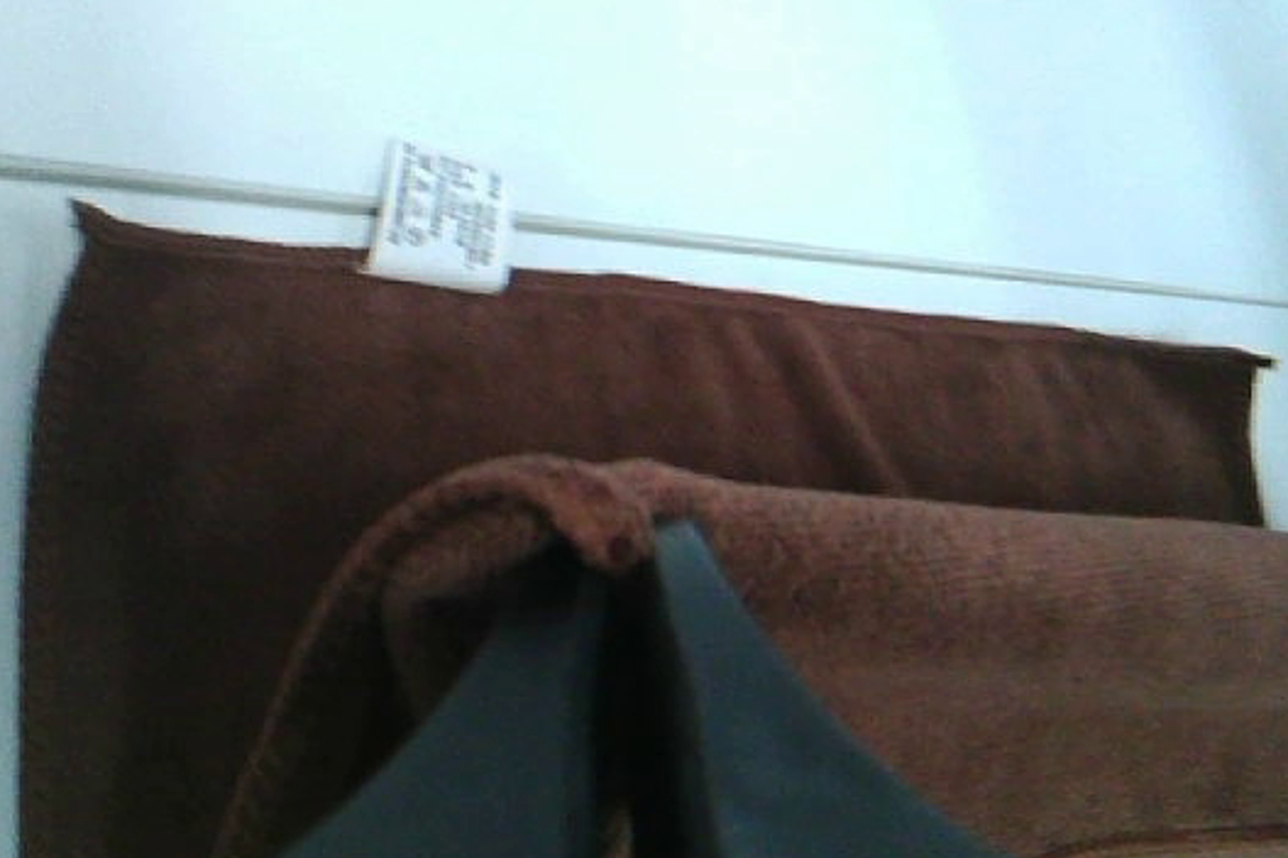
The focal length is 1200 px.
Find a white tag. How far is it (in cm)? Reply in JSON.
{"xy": [446, 221], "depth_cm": 24.1}
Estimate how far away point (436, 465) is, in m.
0.223
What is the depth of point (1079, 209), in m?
0.362
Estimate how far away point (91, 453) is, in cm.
19.2
